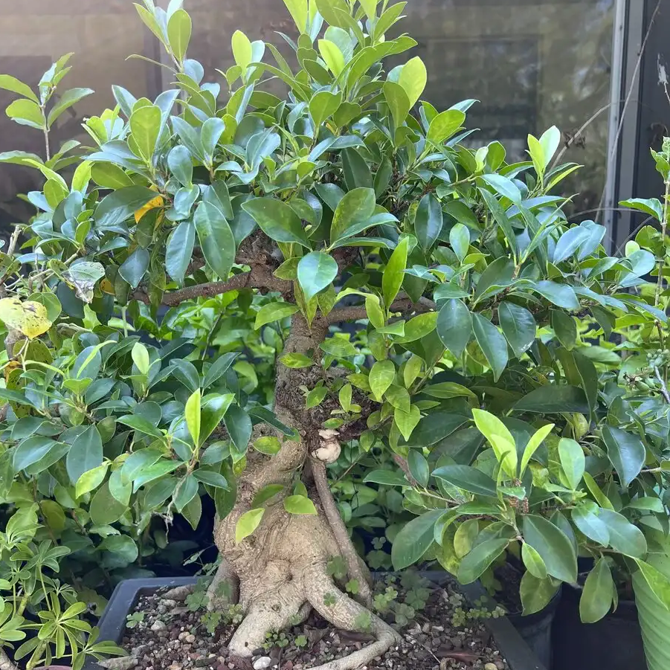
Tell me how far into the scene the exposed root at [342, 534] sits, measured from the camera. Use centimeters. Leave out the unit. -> 101.0
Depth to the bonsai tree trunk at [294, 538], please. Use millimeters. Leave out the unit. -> 1001
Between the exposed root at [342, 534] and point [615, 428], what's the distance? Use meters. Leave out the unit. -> 0.311
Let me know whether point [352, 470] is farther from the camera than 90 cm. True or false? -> True
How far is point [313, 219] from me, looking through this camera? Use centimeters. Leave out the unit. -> 75.6
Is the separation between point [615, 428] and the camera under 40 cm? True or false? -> False
